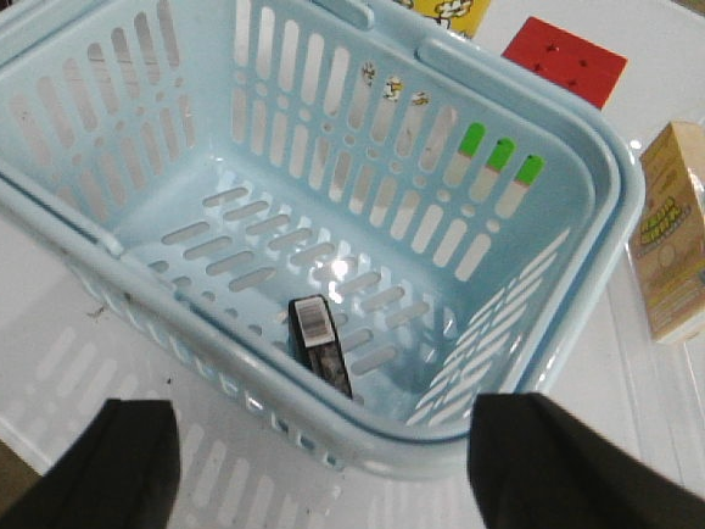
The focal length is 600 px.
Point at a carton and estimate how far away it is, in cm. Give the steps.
Position in the image: (675, 233)
Edge pixels: (667, 126), (667, 341)
Apparent span = 341 − 126 = 215 px
Actual span ≈ 16.6 cm
Distance = focal length × actual span / apparent span = 600 × 16.6 / 215 = 46.3 cm
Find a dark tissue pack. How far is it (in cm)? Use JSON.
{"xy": [322, 345], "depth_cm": 36.8}
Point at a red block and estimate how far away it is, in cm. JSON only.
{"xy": [565, 59], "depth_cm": 48.4}
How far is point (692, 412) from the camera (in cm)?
44.1
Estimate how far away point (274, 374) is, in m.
0.222
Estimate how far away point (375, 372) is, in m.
0.421
